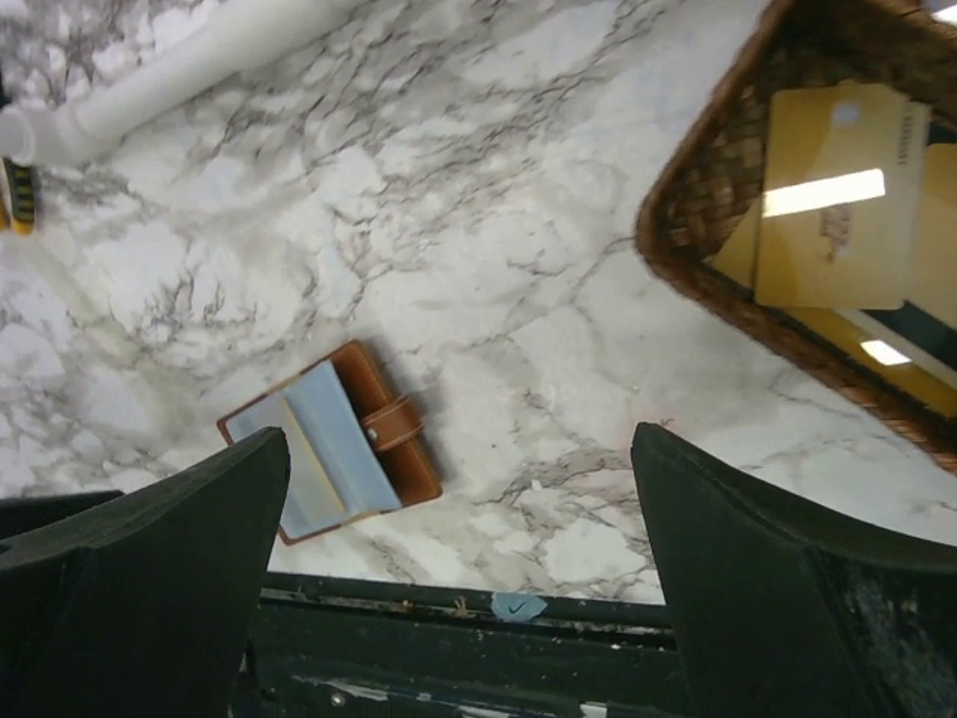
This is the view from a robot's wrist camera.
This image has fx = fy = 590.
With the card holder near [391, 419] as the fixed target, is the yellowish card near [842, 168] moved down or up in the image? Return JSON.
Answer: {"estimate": "down"}
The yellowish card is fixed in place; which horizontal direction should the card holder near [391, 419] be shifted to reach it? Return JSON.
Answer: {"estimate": "right"}
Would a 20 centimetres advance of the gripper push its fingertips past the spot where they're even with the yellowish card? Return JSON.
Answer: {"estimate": true}
